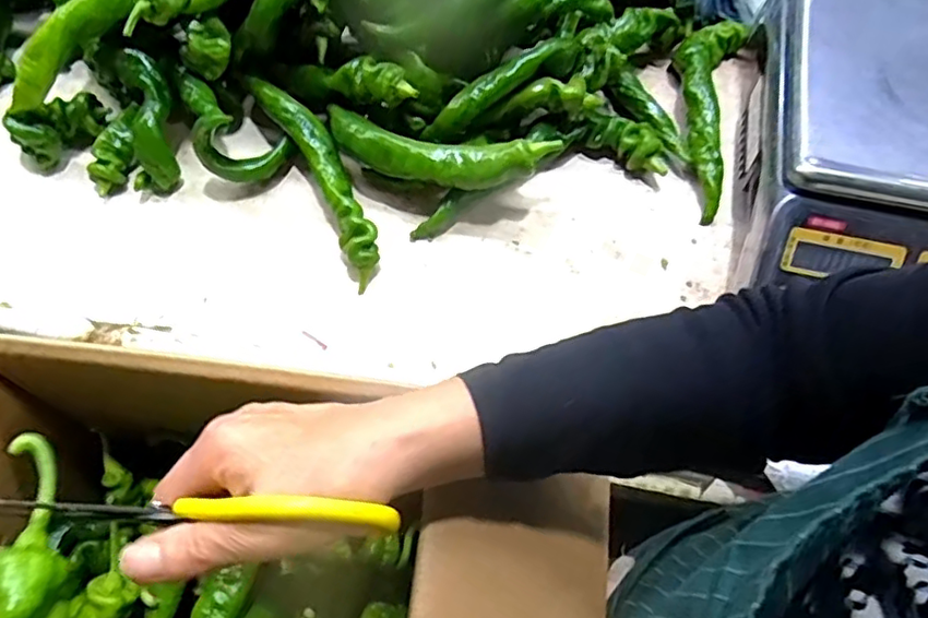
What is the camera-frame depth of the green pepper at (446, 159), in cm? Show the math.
Edges: (329, 111), (565, 147)
Real size across the line of sight ≈ 19.7 cm
Size in pixels = √((565 - 329)² + (147 - 111)²) = 239 px
Focal length ≈ 660 px
Depth = focal length · real size / size in pixels = 660 · 19.7 / 239 = 54.4 cm
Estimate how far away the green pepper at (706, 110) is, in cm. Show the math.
Edges: (736, 21), (700, 223)
Real size across the line of sight ≈ 18.5 cm
Size in pixels = √((736 - 700)² + (223 - 21)²) = 205 px
Depth = focal length · real size / size in pixels = 660 · 18.5 / 205 = 59.6 cm
